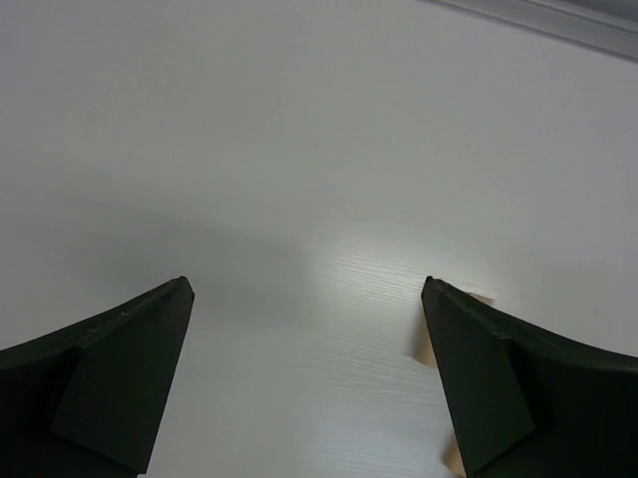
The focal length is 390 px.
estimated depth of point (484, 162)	40.4 cm
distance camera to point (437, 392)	39.0 cm
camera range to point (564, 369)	6.4 cm
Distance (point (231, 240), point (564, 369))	33.6 cm
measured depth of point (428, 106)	40.1 cm
